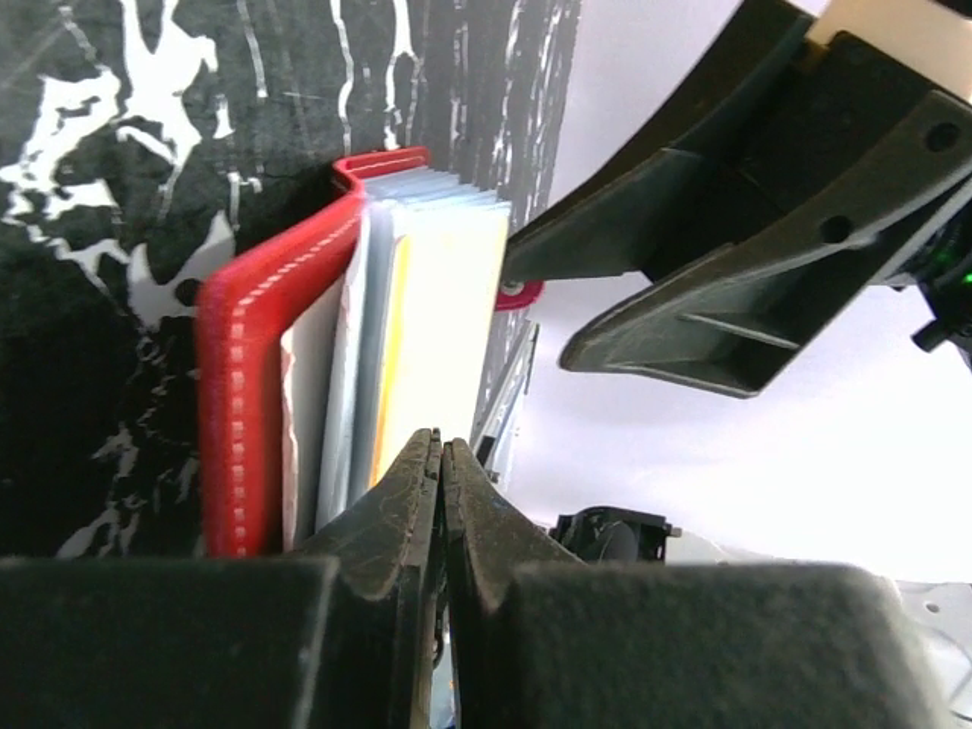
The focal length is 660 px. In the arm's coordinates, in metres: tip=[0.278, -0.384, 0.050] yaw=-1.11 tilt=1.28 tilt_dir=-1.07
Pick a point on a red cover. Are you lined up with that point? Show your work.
Red cover: pixel (254, 296)
Going straight down, the gripper lands at: (283, 410)
Gap right in the image ≈ -0.022 m
Gap up in the image ≈ 0.060 m
Image right, in the arm's axes = (cos(yaw), sin(yaw)) = (cos(-1.11), sin(-1.11)) = (0.445, -0.896)
Image up, in the arm's axes = (-sin(yaw), cos(yaw)) = (0.896, 0.445)
Move = gap right * image right + gap up * image up = -0.022 * (0.445, -0.896) + 0.060 * (0.896, 0.445) = (0.044, 0.046) m
Target = tip + move = (0.278, -0.384) + (0.044, 0.046) = (0.322, -0.338) m
Length of the move = sqrt(0.044^2 + 0.046^2) = 0.064 m
Lined up (within 0.02 m)? 0.064 >= 0.02, so no
